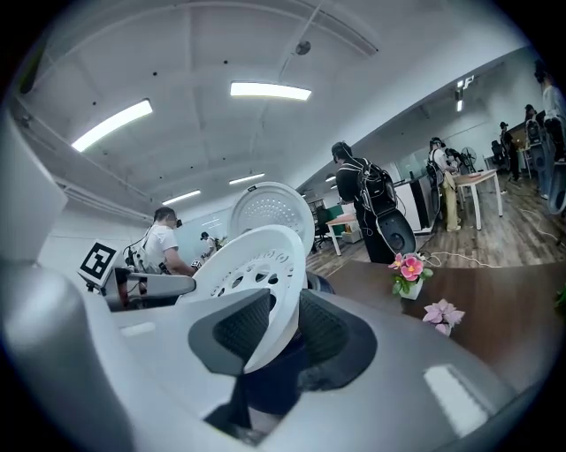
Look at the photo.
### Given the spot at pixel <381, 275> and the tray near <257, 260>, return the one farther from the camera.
spot at pixel <381, 275>

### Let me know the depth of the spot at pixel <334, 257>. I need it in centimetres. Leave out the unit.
257

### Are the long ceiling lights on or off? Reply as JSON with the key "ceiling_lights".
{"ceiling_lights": "on"}

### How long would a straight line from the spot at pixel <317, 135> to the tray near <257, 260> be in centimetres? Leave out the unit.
384

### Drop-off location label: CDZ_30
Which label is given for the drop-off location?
CDZ_30

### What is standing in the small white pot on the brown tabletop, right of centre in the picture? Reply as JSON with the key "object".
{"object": "pink flowers"}

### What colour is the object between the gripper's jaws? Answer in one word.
White

